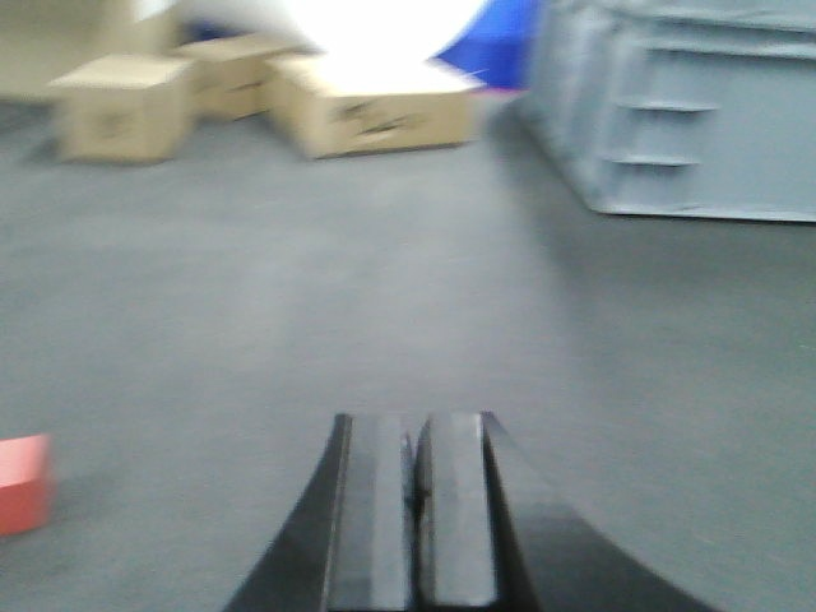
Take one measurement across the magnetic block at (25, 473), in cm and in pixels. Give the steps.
Actual span ≈ 4.7 cm
Edge pixels: (25, 437), (25, 531)
Apparent span = 531 - 437 = 94 px
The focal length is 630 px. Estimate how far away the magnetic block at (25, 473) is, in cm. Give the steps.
Distance from the camera = focal length · actual span / apparent span = 630 · 4.7 / 94 = 31.5 cm
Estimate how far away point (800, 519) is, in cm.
36.6
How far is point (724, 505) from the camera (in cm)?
37.3
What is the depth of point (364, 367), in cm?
46.5
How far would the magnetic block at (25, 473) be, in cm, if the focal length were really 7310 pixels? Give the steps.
Distance from the camera = focal length · actual span / apparent span = 7310 · 4.7 / 94 = 365.5 cm
